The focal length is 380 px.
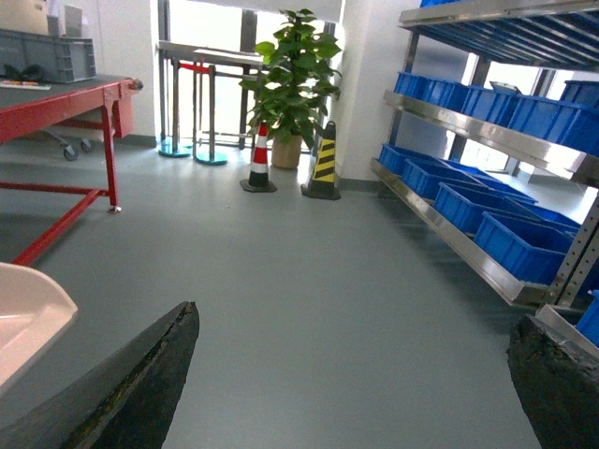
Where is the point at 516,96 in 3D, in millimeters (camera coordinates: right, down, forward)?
(963, -624, 1717)

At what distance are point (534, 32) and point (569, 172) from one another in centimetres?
103.6

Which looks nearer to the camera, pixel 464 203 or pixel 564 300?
pixel 564 300

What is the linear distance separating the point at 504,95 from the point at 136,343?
2076 mm

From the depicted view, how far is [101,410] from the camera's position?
6.4 cm

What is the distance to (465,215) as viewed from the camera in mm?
2030

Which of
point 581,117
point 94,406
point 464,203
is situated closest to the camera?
point 94,406

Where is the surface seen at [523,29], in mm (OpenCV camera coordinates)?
(1139, -1069, 1962)

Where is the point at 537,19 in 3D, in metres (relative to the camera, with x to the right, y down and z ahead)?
(1.068, -0.988, 1.729)

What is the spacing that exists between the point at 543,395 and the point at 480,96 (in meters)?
2.201

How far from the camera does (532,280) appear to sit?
1.675 meters

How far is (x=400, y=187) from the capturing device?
2.730 m

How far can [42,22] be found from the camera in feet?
6.707

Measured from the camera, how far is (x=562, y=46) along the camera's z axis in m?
2.085

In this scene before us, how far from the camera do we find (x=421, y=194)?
2.484m

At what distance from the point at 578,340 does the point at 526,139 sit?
82.1 centimetres

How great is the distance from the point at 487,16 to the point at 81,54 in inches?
87.76

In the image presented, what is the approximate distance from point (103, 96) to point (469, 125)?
2.069m

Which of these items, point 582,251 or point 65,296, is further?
point 582,251

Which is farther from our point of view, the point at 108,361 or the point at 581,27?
the point at 581,27

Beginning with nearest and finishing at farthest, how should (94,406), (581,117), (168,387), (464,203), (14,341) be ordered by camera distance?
(94,406)
(168,387)
(14,341)
(581,117)
(464,203)

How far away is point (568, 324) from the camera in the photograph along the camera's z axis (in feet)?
4.441

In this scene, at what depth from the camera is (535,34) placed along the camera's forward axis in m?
1.984
